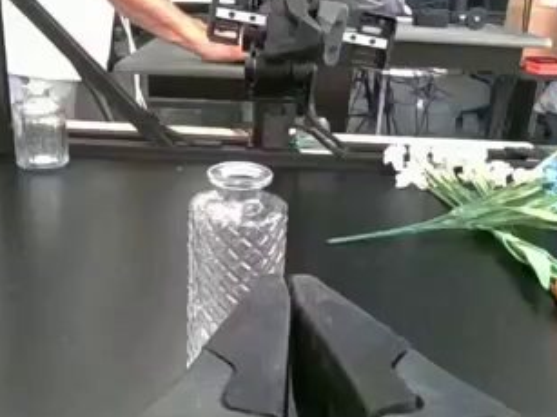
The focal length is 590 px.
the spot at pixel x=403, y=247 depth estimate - 21.9in
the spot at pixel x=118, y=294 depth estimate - 17.4in
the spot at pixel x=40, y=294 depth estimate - 17.0in
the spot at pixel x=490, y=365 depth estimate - 15.6in
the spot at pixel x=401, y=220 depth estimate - 24.3in
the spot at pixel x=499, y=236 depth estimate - 22.3in
